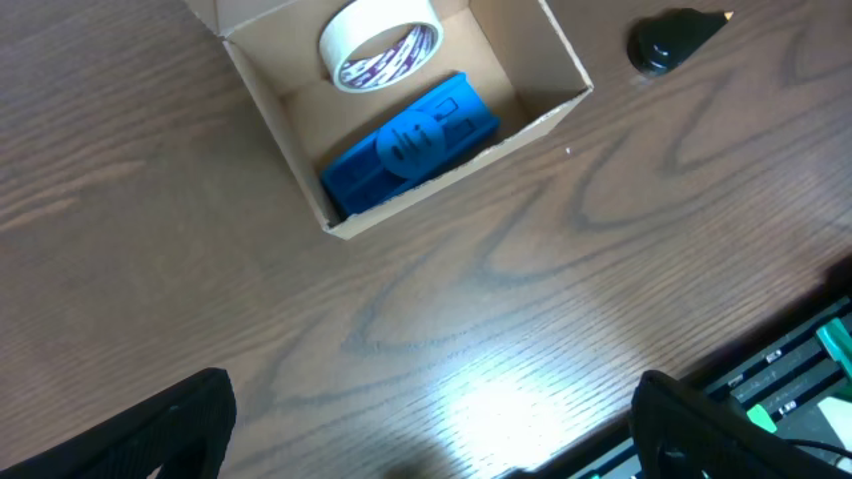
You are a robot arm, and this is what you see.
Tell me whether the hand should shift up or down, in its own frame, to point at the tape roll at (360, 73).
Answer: Up.
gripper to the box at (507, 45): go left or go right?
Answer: Right.
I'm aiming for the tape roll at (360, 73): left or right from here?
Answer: Left.
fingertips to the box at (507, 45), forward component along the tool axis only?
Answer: 31.3 cm.
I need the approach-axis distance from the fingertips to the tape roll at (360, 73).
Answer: 28.6 cm.
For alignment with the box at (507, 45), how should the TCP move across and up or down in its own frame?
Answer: 6.4 cm to the right / 6.0 cm up.
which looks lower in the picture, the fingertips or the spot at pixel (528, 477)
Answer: The spot at pixel (528, 477).
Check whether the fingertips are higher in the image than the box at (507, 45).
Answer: No.
